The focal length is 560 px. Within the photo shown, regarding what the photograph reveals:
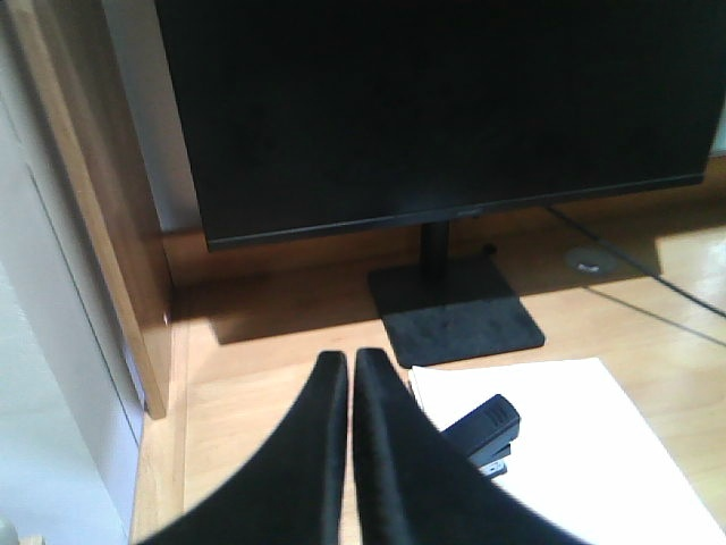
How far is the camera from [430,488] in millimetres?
69

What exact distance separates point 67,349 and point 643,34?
602 mm

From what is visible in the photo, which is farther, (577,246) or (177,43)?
(577,246)

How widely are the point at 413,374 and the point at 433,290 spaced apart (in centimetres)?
13.8

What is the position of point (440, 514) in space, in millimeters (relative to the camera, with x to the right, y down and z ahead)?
(11, 29, 63)

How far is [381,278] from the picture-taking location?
719 millimetres

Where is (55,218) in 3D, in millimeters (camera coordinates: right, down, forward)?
(-278, -34, 542)

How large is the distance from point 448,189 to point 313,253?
24.7 cm

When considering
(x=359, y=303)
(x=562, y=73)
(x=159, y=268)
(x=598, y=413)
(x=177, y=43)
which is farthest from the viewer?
(x=359, y=303)

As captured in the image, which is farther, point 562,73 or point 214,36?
point 562,73

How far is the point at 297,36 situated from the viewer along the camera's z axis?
44.6cm

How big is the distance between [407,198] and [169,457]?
0.331 meters

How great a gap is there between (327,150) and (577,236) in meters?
0.452

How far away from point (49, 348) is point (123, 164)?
0.178 meters

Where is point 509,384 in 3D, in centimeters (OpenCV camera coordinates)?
(17.1, 13.5, 57.6)

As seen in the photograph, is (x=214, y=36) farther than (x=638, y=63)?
No

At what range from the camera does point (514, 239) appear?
787mm

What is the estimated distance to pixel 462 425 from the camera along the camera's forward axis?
462mm

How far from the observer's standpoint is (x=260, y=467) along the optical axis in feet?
0.244

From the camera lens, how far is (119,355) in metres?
0.671

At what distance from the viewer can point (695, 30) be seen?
504 mm

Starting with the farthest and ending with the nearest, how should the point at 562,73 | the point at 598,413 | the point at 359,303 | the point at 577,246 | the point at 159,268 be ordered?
the point at 577,246 > the point at 359,303 > the point at 159,268 > the point at 598,413 > the point at 562,73

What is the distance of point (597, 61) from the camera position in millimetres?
504
